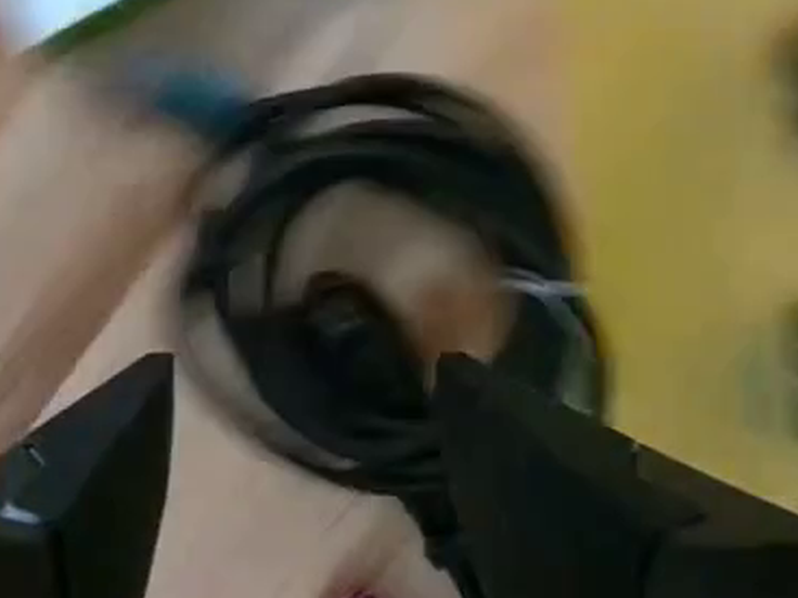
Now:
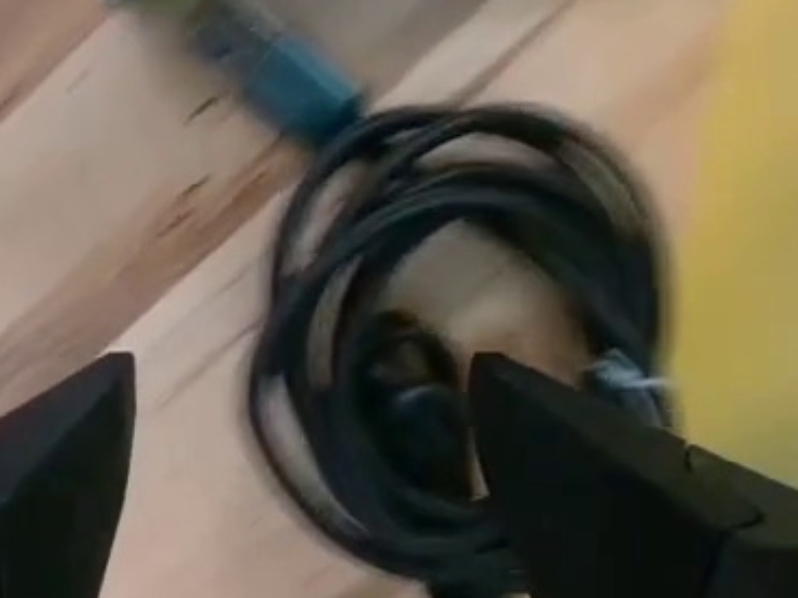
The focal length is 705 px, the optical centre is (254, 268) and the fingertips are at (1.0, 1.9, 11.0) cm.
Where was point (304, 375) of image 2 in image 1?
[230, 302]
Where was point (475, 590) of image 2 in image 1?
[449, 497]
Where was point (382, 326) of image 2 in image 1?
[313, 284]
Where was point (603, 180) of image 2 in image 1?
[471, 120]
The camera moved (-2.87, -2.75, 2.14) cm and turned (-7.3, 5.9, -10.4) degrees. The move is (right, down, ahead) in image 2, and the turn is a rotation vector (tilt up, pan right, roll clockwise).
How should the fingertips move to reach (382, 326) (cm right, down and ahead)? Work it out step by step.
Same point in image 1: (313, 284)
Lens distortion: small
Without the rotation = (313, 284) rotated by (7.3, -5.9, 10.4) degrees = (245, 198)
Parallax in x = 245 - 382 = -137 px
Pixels from centre = 245 - 254 = -9 px
Depth = (focal length * move right - pixels from centre * move ahead) / parallax = (705 * (-2.87) - (-9) * 2.14) / (-137) = (-2023.35 - (-19.26)) / (-137) = -2004.09 / (-137) = 14.6 cm
Right of the camera = (x - centre x) * depth / focal length = (382 - 254) * 14.6 / 705 = 2.7 cm
Down from the camera = (y - centre y) * depth / focal length = (326 - 268) * 14.6 / 705 = 1.2 cm
Offset = (right, down, depth) - fingertips = (2.7, 1.2, 14.6) - (1.0, 1.9, 11.0) = (1.7, -0.7, 3.6) cm
Between the fingers? no
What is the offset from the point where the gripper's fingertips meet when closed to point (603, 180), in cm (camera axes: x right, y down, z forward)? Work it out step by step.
Same point in image 1: (471, 120)
Lens distortion: small
Without the rotation = (471, 120) rotated by (7.3, -5.9, 10.4) degrees = (431, 65)
Parallax in x = 431 - 603 = -172 px
Pixels from centre = 431 - 254 = 177 px
Depth = (focal length * move right - pixels from centre * move ahead) / parallax = (705 * (-2.87) - 177 * 2.14) / (-172) = (-2023.35 - 378.78) / (-172) = -2402.13 / (-172) = 14.0 cm
Right of the camera = (x - centre x) * depth / focal length = (603 - 254) * 14.0 / 705 = 6.9 cm
Down from the camera = (y - centre y) * depth / focal length = (180 - 268) * 14.0 / 705 = -1.7 cm
Offset = (right, down, depth) - fingertips = (6.9, -1.7, 14.0) - (1.0, 1.9, 11.0) = (5.9, -3.6, 3.0) cm
Between the fingers? no
